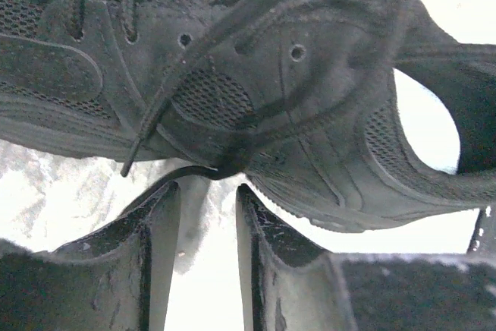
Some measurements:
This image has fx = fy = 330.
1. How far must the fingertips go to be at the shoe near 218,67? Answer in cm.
approximately 7.2 cm
